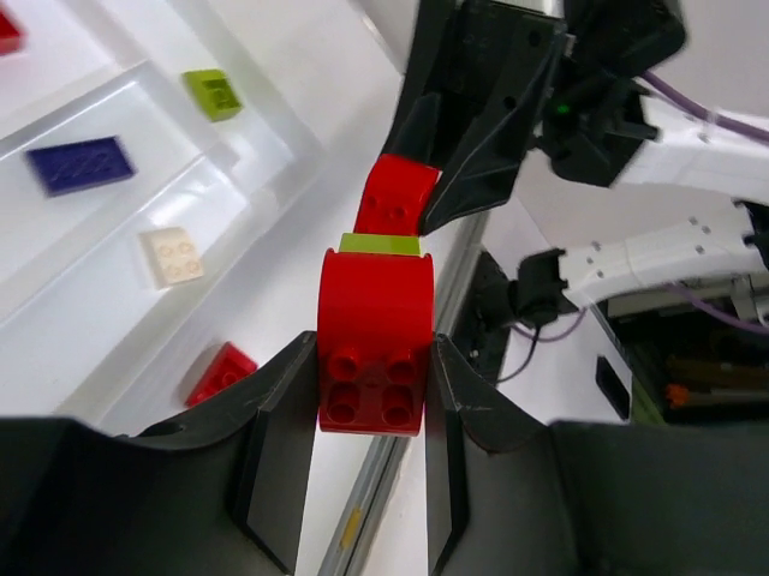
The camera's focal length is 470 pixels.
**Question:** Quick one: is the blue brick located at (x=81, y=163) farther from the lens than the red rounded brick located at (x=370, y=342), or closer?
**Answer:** Farther.

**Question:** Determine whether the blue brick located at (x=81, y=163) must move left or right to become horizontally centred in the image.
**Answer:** Right.

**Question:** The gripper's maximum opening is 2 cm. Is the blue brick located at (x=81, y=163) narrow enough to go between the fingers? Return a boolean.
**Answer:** False

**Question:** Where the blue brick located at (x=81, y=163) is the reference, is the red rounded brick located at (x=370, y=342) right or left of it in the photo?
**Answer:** Right.

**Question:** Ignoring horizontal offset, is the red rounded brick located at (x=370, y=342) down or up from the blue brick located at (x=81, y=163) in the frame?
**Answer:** Down.

